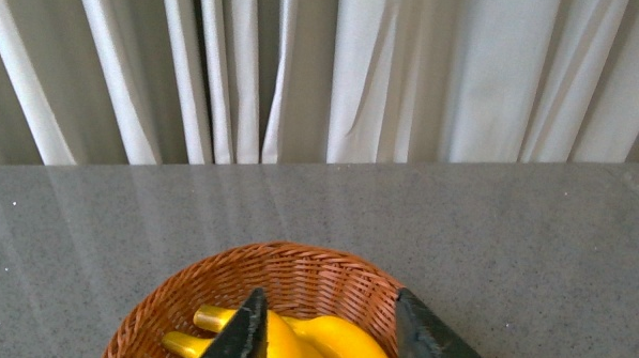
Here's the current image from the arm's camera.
> Along the approach axis only, how far from the fingertips to the wicker basket near (309, 280)? Use meters.
~0.207 m
